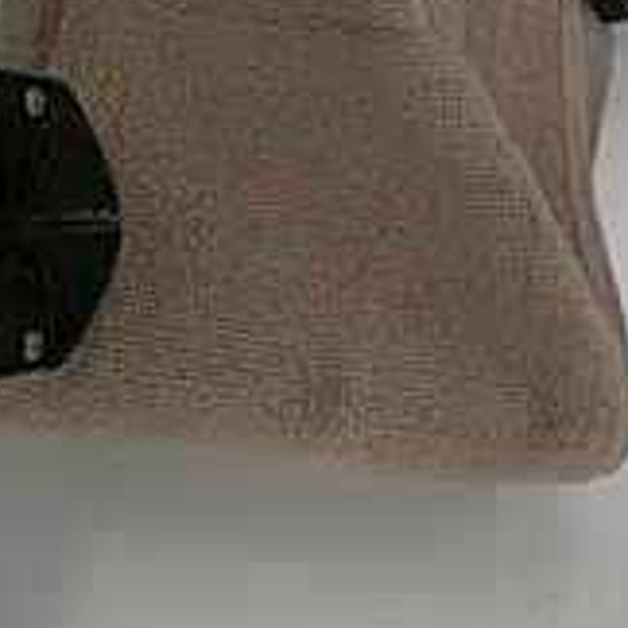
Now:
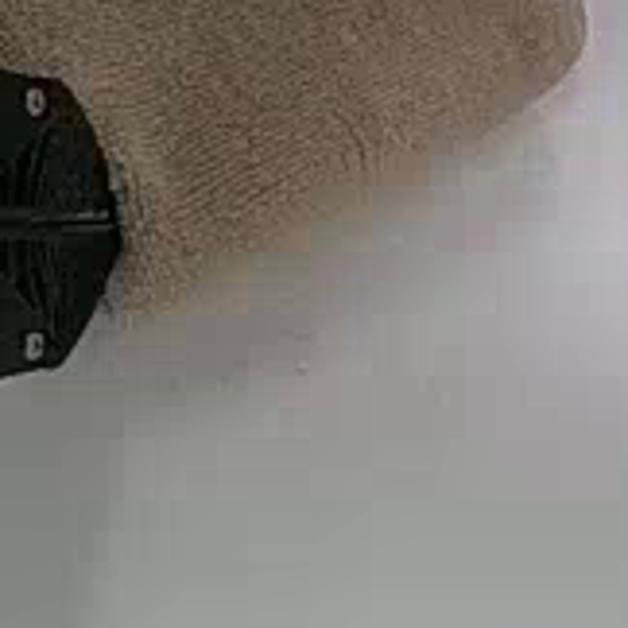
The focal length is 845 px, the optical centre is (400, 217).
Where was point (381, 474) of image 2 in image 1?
out of view
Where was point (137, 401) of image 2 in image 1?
out of view
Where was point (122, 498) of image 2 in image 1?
out of view
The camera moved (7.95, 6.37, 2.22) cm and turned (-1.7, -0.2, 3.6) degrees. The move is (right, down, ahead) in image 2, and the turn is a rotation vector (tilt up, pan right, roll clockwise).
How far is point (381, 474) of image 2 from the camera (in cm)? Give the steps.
Same point in image 1: out of view, so can't triangulate
Depth by eye ≈ 23.7 cm
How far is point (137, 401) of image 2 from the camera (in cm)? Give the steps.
Same point in image 1: out of view, so can't triangulate
Depth by eye ≈ 21.5 cm
